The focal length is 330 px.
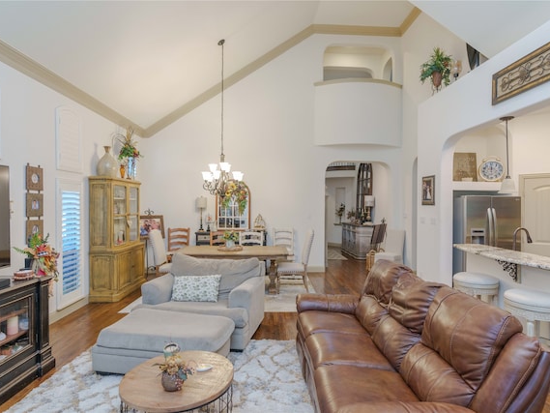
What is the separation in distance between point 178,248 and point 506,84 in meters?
6.23

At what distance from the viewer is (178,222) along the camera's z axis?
7.34 meters

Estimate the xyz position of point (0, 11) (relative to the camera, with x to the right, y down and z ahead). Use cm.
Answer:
(-251, -179, 305)

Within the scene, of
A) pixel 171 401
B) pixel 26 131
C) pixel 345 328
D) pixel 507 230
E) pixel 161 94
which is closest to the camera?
pixel 171 401

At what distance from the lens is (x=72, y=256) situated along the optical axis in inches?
184

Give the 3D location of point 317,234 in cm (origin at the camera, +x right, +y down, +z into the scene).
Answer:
(96, 63, 742)

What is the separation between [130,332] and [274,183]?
4.99 m

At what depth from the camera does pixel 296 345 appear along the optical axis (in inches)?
129

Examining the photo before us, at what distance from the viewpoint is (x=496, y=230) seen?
4.53 meters

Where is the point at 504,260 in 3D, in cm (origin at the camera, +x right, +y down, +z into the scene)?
(217, 51, 309)

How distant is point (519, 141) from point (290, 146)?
4168 millimetres

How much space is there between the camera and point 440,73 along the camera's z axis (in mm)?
4978

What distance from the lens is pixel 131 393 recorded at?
1922 millimetres

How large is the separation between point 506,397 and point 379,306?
1435 mm

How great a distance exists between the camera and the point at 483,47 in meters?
4.14

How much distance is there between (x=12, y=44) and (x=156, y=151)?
392 centimetres

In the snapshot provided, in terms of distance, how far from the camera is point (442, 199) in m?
4.60

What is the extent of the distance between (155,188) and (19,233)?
3.81 m

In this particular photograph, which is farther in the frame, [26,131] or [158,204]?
[158,204]

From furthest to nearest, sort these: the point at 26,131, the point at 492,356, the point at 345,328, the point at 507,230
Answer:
the point at 507,230 → the point at 26,131 → the point at 345,328 → the point at 492,356

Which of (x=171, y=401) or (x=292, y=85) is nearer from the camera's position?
(x=171, y=401)

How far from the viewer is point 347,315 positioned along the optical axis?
3132mm
